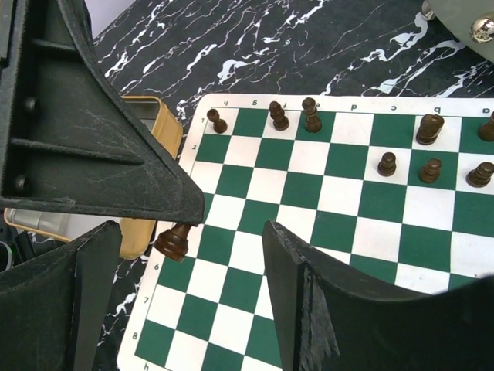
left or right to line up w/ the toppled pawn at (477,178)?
Right

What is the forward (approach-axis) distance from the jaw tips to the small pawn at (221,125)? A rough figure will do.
Approximately 23 cm

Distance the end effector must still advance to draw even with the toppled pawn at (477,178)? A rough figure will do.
Approximately 10 cm

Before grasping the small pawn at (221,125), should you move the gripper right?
Yes

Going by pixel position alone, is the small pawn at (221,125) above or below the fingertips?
Above

